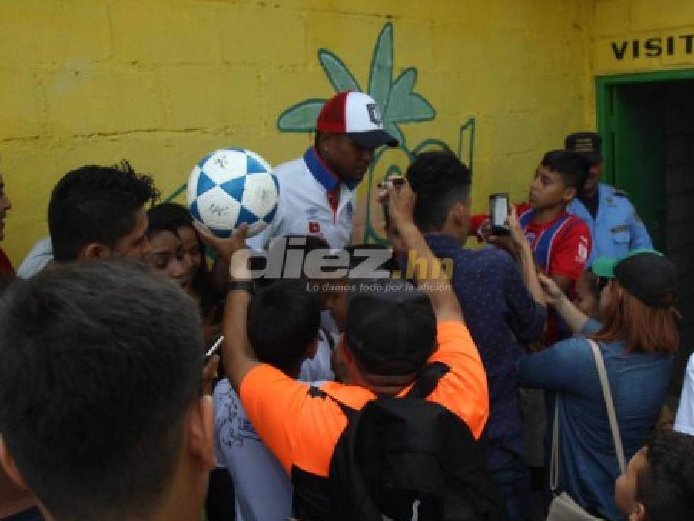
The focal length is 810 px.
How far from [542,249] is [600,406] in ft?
4.96

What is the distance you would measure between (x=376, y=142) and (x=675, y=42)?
121 inches

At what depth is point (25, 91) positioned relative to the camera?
3093mm

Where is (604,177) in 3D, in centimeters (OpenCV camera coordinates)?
(197, -63, 611)

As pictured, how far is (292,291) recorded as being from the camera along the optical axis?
2379 mm

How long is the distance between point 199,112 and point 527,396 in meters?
1.96

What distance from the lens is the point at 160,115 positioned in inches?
139

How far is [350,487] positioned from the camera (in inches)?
74.4

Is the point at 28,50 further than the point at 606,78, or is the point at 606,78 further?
the point at 606,78

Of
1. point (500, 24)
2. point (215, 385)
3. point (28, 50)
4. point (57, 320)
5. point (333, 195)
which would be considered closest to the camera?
point (57, 320)

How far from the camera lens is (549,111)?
5.76m

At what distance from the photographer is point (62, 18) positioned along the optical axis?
3182mm

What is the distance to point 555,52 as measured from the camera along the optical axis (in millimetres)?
5797

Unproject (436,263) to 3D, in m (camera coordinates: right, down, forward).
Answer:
(0.30, 0.01, 2.67)

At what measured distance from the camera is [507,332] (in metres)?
3.00

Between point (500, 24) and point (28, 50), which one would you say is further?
point (500, 24)

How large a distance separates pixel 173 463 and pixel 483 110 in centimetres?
433

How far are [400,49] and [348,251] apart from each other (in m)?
1.66

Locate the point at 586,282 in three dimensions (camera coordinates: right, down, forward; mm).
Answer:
(1110, 104, 3715)

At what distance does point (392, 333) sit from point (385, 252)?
159 cm

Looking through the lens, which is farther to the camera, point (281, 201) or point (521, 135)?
point (521, 135)

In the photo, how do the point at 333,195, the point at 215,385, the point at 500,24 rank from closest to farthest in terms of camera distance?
1. the point at 215,385
2. the point at 333,195
3. the point at 500,24

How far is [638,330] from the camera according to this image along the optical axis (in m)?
2.83
